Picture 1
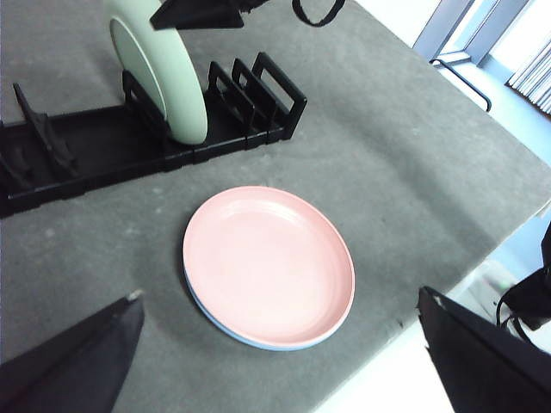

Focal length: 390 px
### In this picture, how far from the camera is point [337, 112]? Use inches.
That's 28.5 inches.

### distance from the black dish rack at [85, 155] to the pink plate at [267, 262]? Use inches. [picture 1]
Around 10.1 inches, point to point.

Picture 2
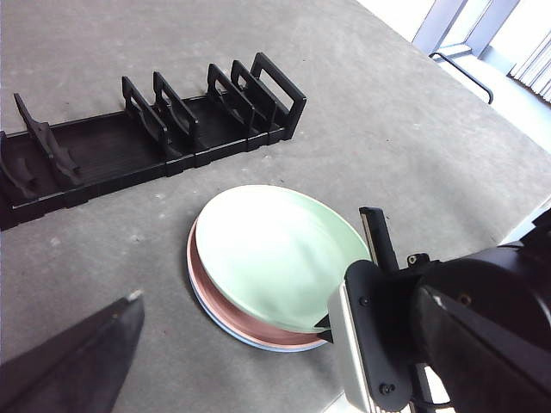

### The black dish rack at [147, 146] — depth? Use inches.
About 20.6 inches.

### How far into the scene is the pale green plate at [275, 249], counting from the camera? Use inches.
Somewhere near 17.9 inches.

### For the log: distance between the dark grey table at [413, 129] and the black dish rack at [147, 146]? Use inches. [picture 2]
Straight line: 19.6 inches.

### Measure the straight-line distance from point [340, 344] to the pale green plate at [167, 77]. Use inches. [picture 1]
Close to 13.3 inches.

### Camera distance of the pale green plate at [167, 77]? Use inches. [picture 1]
15.1 inches from the camera.

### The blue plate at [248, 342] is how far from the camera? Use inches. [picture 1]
Its depth is about 14.8 inches.

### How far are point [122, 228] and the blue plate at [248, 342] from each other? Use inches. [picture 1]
I get 7.5 inches.

